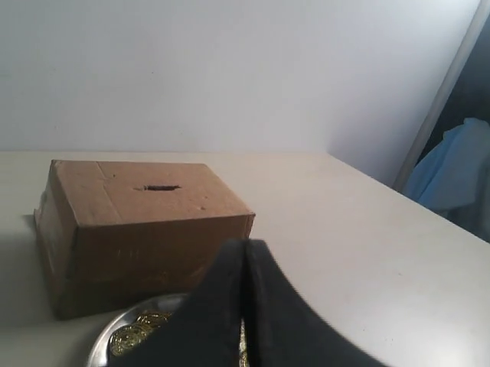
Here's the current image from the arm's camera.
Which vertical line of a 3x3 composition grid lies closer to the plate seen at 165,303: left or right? left
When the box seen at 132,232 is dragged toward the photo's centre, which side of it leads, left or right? right
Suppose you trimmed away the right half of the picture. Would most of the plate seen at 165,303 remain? yes
